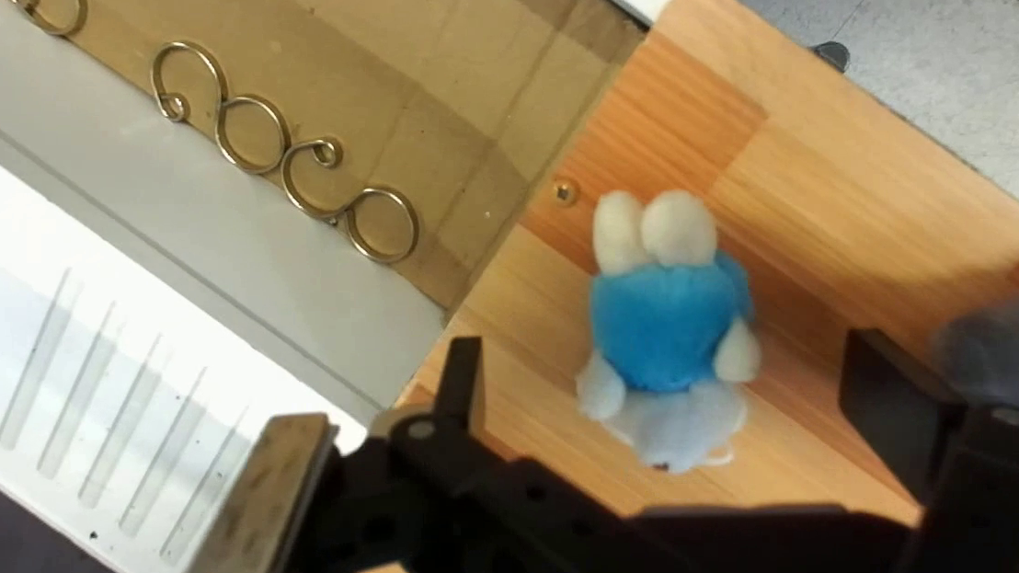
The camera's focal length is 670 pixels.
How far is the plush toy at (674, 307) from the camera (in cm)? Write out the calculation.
True span ≈ 7.4 cm
Edge pixels: (658, 467), (687, 192)
Span in pixels = √((687 − 658)² + (467 − 192)²) = 277 px
Depth = focal length × true span / span in pixels = 670 × 7.4 / 277 = 17.9 cm
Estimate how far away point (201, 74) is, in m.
0.334
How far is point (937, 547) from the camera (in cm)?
7.8
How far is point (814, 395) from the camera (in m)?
0.190
